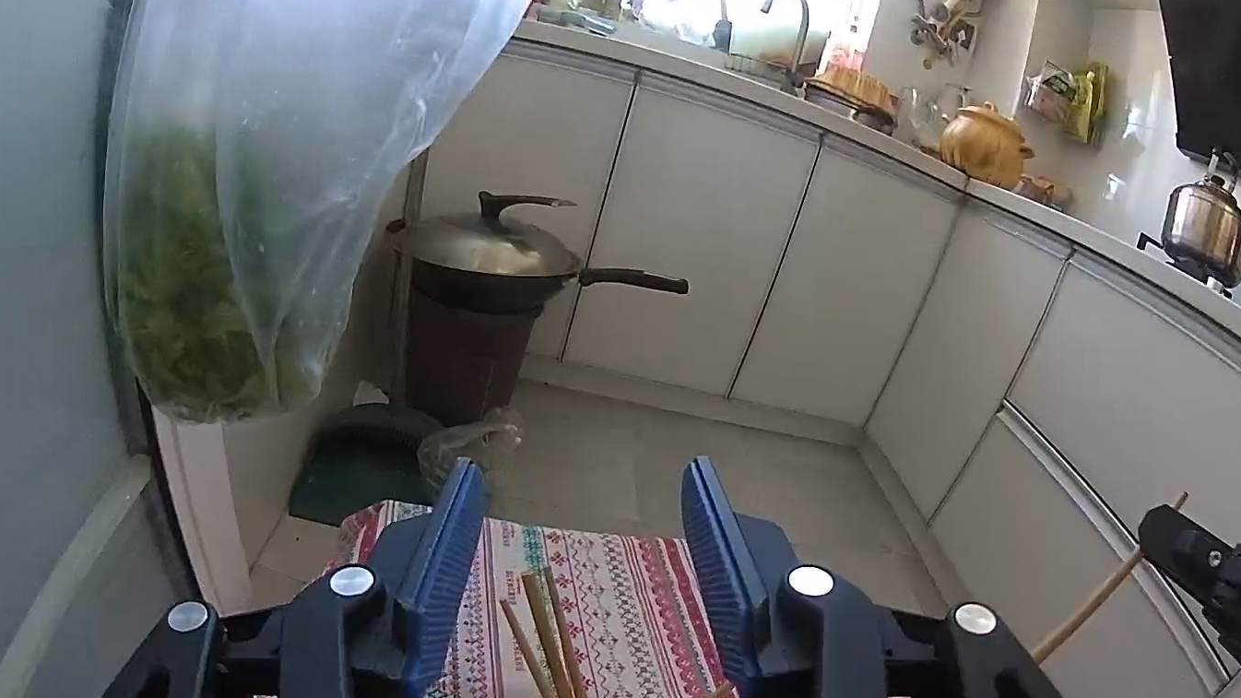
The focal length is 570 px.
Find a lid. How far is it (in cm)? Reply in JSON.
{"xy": [473, 241], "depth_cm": 88.6}
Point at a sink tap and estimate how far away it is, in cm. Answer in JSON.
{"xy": [796, 62], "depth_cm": 133.3}
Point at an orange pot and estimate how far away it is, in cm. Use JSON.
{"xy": [980, 141], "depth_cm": 99.3}
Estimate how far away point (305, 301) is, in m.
0.147
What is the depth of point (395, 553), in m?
0.085
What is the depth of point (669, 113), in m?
1.043
